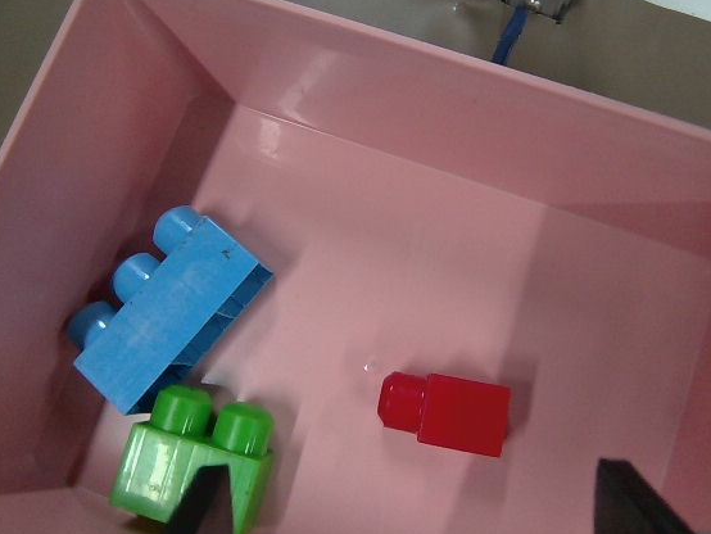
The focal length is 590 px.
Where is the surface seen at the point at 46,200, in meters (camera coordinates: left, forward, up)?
(0.135, 0.262, 0.029)

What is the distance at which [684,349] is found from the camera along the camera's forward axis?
0.966ft

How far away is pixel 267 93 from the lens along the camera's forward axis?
30.9cm

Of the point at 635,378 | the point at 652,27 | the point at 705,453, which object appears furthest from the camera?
the point at 652,27

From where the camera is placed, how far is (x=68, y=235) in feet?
0.930

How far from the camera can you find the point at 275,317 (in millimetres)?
314

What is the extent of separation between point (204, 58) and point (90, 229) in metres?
0.102

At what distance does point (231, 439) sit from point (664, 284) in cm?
22.9

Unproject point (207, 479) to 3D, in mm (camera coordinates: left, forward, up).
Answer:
(34, 137, -48)

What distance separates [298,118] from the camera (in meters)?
0.327

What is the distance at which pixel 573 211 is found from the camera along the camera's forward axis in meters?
0.308

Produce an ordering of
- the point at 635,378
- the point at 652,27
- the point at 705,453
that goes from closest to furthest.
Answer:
the point at 705,453 < the point at 635,378 < the point at 652,27

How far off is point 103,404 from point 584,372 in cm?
24.8

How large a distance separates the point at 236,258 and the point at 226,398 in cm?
7.6

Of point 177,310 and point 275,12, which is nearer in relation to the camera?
point 275,12

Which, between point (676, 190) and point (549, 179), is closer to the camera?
point (676, 190)

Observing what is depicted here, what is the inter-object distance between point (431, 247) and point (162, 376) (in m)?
0.151

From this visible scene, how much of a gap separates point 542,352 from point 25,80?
1.099 ft

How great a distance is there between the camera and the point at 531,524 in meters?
0.287

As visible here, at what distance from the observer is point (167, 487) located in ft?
0.899

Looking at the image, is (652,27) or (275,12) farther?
(652,27)

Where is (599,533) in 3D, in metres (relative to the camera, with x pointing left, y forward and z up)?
(-0.059, 0.142, -0.064)

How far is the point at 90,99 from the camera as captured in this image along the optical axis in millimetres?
265
